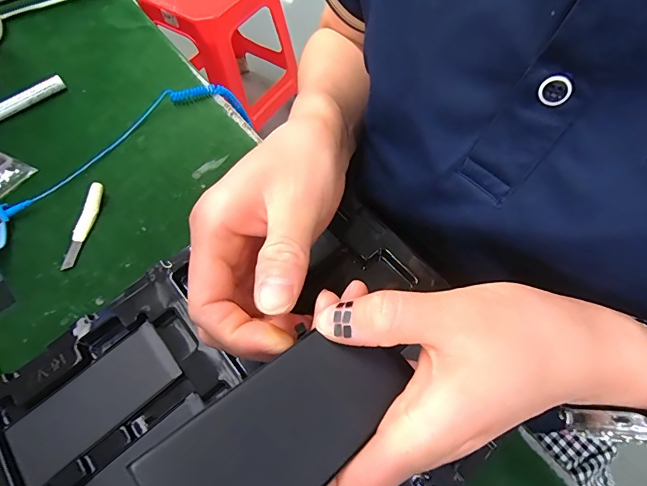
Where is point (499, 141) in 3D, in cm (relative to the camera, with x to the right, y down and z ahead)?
(8.1, -4.7, 18.4)

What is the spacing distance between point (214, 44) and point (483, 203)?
102.7 cm

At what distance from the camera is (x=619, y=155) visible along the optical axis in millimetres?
158

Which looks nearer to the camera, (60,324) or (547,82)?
(547,82)

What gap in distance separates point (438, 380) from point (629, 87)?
0.129 meters

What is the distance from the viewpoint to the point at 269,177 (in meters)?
0.184

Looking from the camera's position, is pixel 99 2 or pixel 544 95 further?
pixel 99 2

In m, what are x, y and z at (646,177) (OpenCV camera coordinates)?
(0.125, -0.025, 0.155)

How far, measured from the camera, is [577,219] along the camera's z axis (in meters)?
0.175

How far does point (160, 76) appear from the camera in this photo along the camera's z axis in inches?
18.82

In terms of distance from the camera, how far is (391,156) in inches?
9.19

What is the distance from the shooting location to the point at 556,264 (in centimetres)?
18.6

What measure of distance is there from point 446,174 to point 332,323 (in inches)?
4.08

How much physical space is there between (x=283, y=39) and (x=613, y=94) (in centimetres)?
127.1

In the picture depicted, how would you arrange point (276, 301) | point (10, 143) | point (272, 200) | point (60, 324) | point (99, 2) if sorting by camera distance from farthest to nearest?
point (99, 2) → point (10, 143) → point (60, 324) → point (272, 200) → point (276, 301)

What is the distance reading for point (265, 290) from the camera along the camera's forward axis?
16.1 centimetres

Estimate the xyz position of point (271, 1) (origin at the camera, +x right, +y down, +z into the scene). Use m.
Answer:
(-0.146, -0.680, 1.128)

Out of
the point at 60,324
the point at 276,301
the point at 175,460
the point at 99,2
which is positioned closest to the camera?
the point at 175,460

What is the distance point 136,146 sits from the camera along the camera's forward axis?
424mm

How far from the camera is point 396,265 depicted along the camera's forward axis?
261 millimetres

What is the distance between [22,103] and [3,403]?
0.366 m

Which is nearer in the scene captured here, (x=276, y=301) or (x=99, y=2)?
(x=276, y=301)

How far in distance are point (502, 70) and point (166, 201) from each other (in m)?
0.320
